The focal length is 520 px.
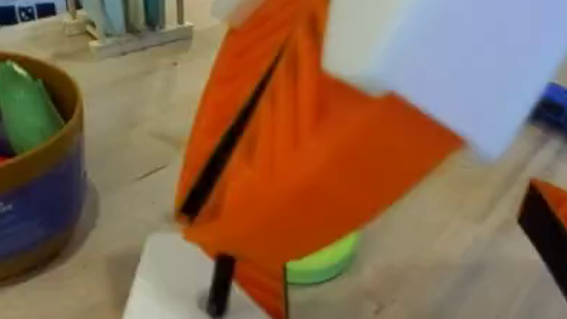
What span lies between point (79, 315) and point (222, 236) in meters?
0.239

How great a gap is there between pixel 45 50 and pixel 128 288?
35.5 cm

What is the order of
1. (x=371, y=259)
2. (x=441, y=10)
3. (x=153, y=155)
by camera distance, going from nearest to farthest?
(x=441, y=10)
(x=371, y=259)
(x=153, y=155)

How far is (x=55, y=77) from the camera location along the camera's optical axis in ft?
1.196

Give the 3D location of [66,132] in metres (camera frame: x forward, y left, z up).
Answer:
(0.302, 0.125, 0.016)

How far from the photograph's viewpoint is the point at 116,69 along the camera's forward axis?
0.563 meters

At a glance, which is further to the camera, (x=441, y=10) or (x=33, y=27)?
(x=33, y=27)

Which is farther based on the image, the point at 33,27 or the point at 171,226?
the point at 33,27

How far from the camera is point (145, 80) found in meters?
0.553

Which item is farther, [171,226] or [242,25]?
[171,226]

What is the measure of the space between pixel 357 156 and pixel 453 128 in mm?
19

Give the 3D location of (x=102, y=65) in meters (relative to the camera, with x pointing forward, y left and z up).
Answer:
(0.568, 0.196, 0.102)

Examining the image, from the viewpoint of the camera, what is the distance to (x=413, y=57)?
90mm

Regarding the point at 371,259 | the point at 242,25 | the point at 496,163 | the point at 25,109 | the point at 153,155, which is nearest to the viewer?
the point at 242,25

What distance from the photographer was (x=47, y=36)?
60.5cm

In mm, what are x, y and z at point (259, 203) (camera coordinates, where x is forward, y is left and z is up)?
(115, 5, -10)

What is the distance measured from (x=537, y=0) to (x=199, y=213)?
0.298ft

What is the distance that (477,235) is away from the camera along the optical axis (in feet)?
1.382

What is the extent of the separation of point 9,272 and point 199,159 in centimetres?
24.0

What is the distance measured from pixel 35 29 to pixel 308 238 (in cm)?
60.6

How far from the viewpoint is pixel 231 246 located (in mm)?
119

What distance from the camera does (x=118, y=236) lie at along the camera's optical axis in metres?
0.373

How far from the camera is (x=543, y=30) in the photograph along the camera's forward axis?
0.094m
